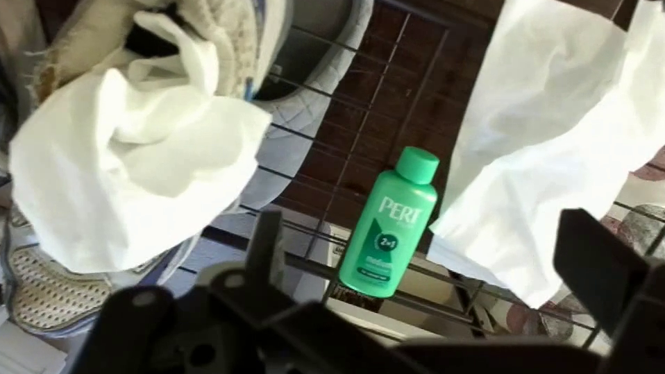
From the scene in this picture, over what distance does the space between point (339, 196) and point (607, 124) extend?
1.485 feet

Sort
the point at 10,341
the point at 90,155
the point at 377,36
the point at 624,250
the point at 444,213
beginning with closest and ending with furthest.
the point at 624,250 → the point at 90,155 → the point at 444,213 → the point at 377,36 → the point at 10,341

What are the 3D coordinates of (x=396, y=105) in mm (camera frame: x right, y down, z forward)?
(87, -112, 693)

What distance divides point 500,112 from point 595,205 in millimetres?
81

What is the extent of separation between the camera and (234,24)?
0.211 m

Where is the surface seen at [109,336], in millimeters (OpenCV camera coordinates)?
(-42, 28, 96)

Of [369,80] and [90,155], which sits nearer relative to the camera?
[90,155]

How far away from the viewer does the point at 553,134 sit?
28.3 cm

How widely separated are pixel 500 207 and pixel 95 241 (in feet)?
0.771

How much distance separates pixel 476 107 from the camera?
30.0 cm

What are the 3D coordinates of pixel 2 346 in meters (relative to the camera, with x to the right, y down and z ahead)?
(-0.993, 0.480, 1.542)

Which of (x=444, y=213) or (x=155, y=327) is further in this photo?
(x=444, y=213)

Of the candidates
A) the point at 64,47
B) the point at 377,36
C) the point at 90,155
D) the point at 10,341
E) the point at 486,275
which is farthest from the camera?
the point at 10,341

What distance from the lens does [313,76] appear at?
1.353 feet

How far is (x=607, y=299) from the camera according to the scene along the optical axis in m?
0.134

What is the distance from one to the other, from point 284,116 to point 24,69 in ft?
0.603

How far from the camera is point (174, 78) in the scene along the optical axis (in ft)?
0.700

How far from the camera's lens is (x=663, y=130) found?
287mm

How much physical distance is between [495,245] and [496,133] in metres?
0.078

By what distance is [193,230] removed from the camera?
0.205 metres

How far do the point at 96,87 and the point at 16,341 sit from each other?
173.2cm

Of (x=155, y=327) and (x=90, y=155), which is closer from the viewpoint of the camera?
(x=155, y=327)

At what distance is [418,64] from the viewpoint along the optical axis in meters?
0.669
